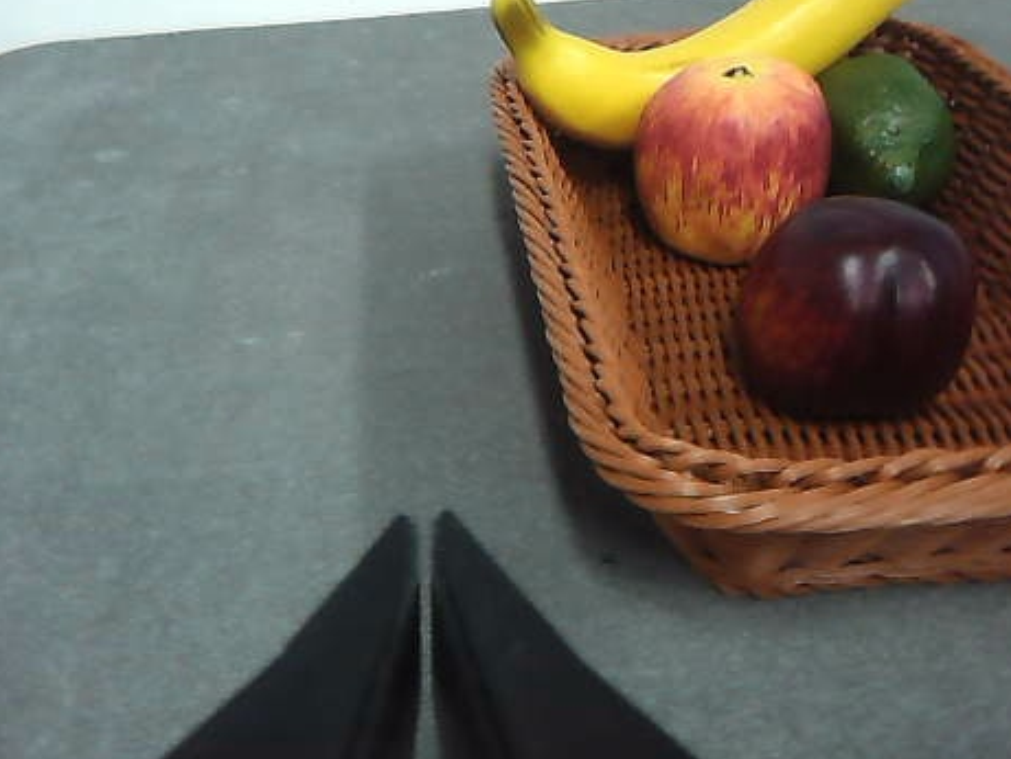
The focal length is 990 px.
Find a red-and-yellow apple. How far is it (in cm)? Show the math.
Position in the image: (729, 154)
Edge pixels: (732, 62), (732, 264)
Size in the image = 264 − 62 = 202 px
Actual size ≈ 7.2 cm
Distance = focal length × actual size / size in the image = 990 × 7.2 / 202 = 35.3 cm
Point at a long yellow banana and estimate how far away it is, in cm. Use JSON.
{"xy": [740, 16], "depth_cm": 40.6}
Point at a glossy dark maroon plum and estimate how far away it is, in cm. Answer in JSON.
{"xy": [854, 306], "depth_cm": 26.2}
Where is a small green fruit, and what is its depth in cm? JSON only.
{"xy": [893, 126], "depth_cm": 36.0}
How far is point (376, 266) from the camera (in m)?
0.410
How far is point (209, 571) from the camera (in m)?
0.277
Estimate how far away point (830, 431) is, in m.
0.292
